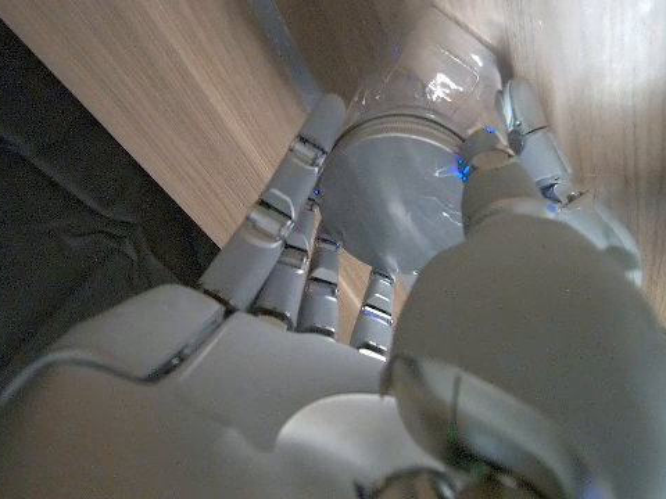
Operator: Is the grey lid @ (398, 187) nearer to the camera than the point at (658, 165), or the other way round?
Robot: grey lid @ (398, 187)
Operator: Is the point at (201, 190) nearer to the camera than the point at (254, 345), or the other way round?
Robot: point at (254, 345)
Operator: Is the point at (353, 32) nearer to the camera than the point at (214, 423), or the other way round?
Robot: point at (214, 423)
Operator: Is the point at (210, 175) nearer to the camera than the point at (125, 462), or the other way round?
Robot: point at (125, 462)
Operator: What's the length of the vector from the grey lid @ (398, 187) to the point at (125, 462) (mm)?
Robot: 110
